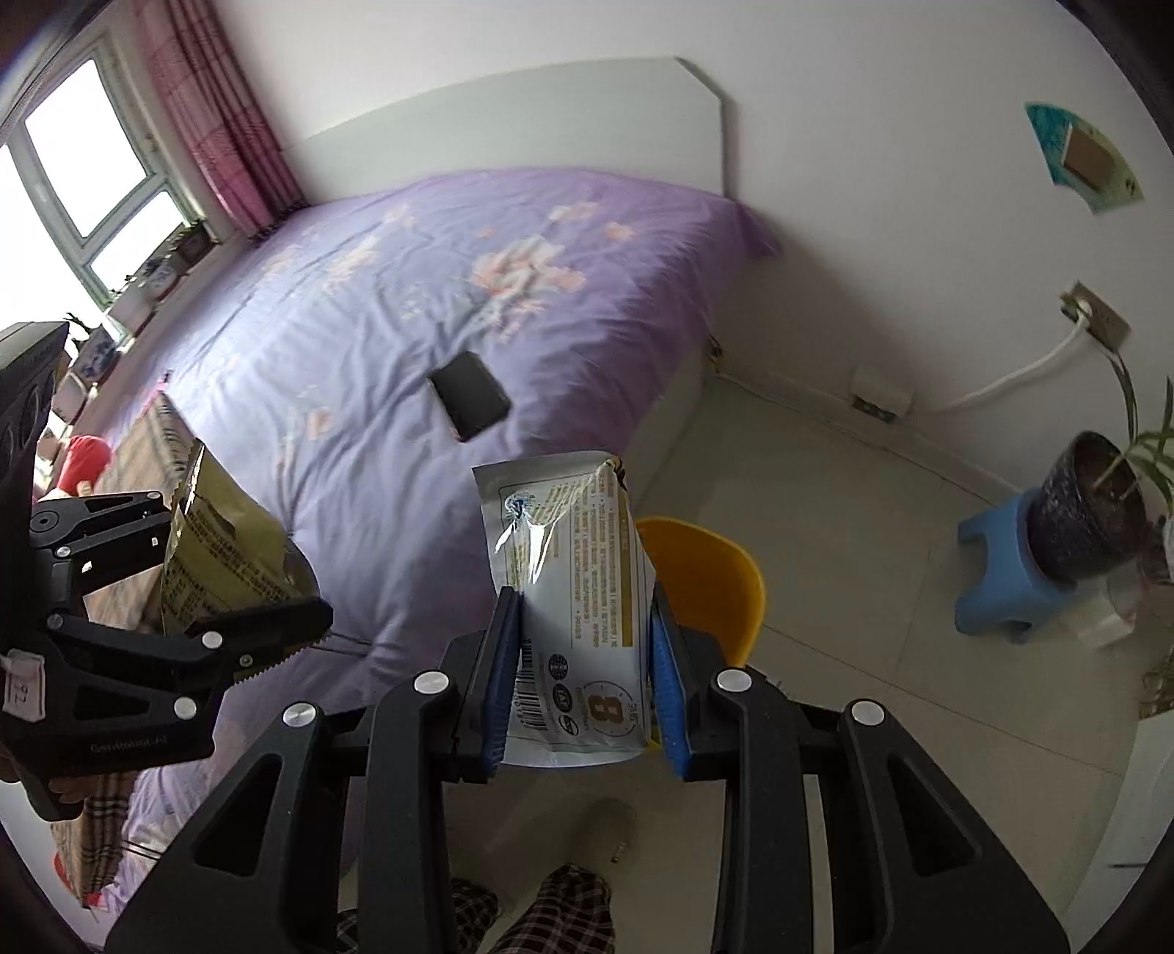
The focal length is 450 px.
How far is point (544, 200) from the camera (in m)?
0.786
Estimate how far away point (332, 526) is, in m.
0.494
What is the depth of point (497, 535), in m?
0.135
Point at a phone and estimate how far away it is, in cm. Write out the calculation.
Position in the image: (475, 402)
Edge pixels: (444, 407), (495, 378)
Size in the image = √((495 − 444)² + (407 − 378)²) = 59 px
True size ≈ 7.5 cm
Depth = focal length × true size / size in the image = 450 × 7.5 / 59 = 57.2 cm
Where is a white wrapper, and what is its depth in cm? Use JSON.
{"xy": [560, 531], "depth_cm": 11.9}
